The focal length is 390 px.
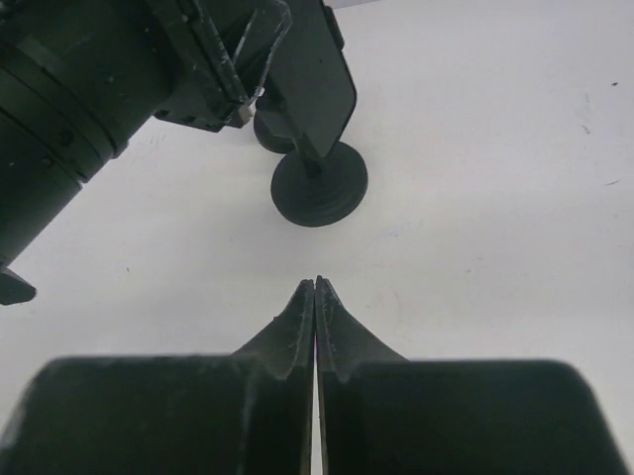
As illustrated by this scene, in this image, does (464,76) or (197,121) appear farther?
(464,76)

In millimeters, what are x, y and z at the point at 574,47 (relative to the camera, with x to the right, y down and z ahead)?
(298, -227, 446)

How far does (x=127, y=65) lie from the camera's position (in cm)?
14.4

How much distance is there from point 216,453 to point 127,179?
58.2 cm

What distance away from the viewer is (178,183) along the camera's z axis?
1.669ft

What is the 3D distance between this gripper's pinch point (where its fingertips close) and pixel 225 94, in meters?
0.097

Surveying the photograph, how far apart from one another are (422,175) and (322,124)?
155 mm

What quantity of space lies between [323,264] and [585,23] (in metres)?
0.429

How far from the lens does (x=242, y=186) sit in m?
0.479

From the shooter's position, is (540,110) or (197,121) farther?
(540,110)

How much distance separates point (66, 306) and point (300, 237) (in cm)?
30.0

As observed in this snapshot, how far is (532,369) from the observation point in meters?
0.033

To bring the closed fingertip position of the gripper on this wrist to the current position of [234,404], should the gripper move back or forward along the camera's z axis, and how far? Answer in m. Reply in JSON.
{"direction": "back", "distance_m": 0.117}

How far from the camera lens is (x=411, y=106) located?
46.8 cm

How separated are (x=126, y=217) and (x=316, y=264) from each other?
278 millimetres

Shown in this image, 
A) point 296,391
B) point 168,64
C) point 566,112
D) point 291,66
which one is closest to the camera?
point 296,391

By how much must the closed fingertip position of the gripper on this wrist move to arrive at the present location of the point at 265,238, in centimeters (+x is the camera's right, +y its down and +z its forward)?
(-5.7, -2.2, 28.4)

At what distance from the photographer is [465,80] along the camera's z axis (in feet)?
1.526

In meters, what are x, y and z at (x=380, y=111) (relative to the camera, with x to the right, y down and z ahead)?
(0.078, -0.163, 0.477)

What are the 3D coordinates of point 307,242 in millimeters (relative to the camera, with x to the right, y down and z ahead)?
(-11, 0, 417)

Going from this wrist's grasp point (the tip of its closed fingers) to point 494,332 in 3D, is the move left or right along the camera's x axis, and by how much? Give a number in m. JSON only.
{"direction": "right", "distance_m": 0.153}

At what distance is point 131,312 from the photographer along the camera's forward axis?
436 mm

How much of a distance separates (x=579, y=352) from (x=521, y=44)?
14.65 inches

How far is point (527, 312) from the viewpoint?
33.0cm

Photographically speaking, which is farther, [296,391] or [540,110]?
[540,110]

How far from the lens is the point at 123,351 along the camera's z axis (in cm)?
41.5

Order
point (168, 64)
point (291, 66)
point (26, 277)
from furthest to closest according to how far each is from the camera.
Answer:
point (26, 277), point (291, 66), point (168, 64)
